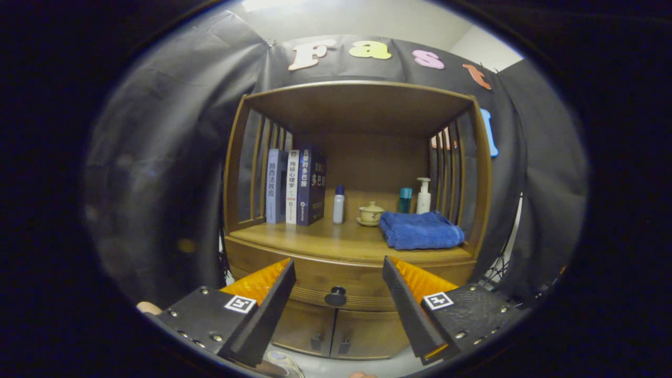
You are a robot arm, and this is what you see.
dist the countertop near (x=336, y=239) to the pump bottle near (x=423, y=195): 35.8 cm
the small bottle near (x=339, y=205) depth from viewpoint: 58.7 cm
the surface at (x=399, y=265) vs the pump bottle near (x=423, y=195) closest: The surface at (x=399, y=265)
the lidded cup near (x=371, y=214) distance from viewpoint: 55.3 cm
